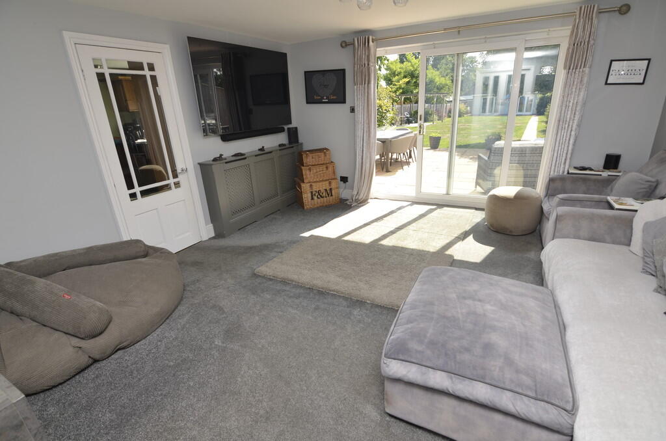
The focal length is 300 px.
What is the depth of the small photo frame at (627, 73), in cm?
323.0
